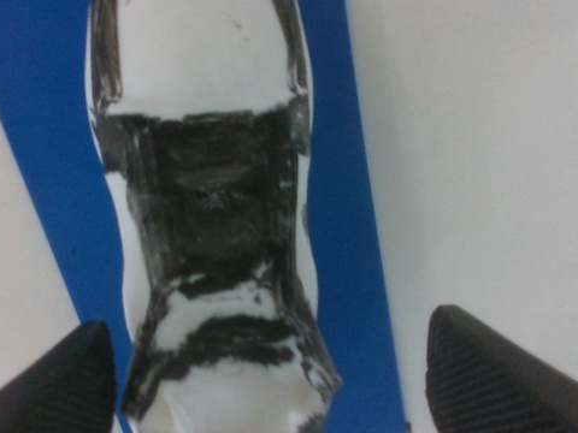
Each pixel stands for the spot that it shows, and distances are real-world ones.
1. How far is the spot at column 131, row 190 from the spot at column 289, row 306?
I get 39 millimeters.
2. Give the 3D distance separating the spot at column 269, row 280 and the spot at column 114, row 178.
Somewhere around 38 millimeters.
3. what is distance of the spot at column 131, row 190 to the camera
That's 109 millimeters.
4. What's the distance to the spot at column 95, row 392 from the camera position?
The camera is 104 millimeters from the spot at column 95, row 392.
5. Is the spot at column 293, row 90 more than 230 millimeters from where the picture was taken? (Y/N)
N.
